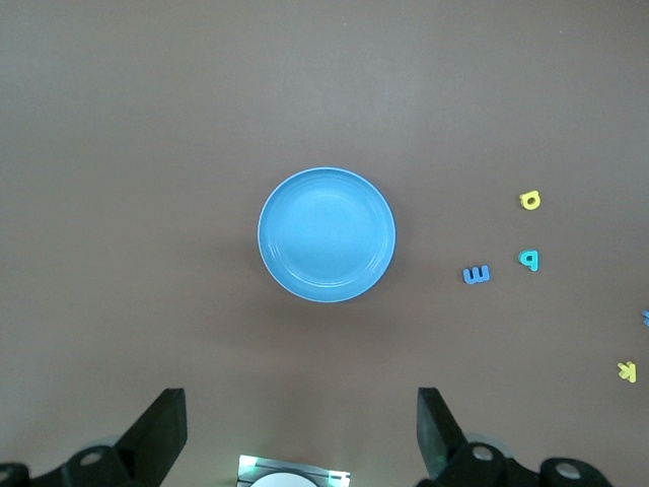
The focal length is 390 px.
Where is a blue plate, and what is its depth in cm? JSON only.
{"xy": [326, 233], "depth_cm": 58.5}
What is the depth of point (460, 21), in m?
0.521
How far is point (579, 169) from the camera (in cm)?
55.4
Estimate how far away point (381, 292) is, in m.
0.606
